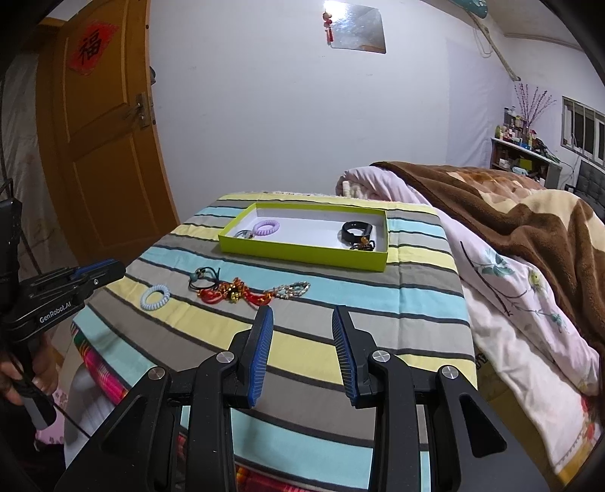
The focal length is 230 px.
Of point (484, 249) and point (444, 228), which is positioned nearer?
point (484, 249)

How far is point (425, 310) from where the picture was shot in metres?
0.253

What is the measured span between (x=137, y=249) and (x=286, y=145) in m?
1.111

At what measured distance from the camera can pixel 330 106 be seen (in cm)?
121.7

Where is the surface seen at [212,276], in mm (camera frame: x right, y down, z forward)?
(-137, 35, 344)

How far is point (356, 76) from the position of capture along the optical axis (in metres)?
1.120

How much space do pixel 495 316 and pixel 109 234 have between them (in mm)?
1769

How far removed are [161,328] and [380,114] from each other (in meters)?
1.619

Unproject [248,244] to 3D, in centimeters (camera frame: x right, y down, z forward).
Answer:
(-8.4, -1.5, 36.8)

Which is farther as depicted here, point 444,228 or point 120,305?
point 444,228

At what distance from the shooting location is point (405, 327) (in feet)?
0.780

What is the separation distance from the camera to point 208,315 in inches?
10.94

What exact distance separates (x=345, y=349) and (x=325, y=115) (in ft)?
4.818

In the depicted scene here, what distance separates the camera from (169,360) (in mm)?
217

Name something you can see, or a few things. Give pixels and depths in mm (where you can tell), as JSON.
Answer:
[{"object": "blue coil tie", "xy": [155, 297]}, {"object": "lime-green box", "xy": [303, 251], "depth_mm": 342}, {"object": "orange door", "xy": [102, 151]}, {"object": "brown blanket", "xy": [529, 227]}, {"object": "red knotted cord", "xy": [235, 294]}]

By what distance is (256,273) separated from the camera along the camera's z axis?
344 millimetres

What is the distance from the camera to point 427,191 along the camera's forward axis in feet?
2.067

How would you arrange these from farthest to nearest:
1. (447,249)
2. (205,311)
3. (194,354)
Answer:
(447,249), (205,311), (194,354)
